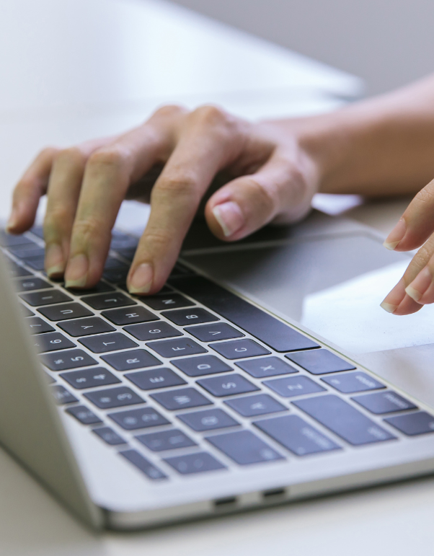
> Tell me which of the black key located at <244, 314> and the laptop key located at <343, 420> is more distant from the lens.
The black key is deeper.
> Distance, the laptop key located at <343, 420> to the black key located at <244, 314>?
It's about 8.7 cm.
